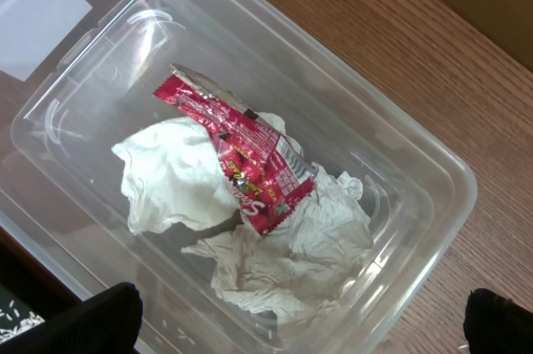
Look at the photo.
How far do the arm's fingertips sit from the red wrapper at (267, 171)? -> roughly 6.4 in
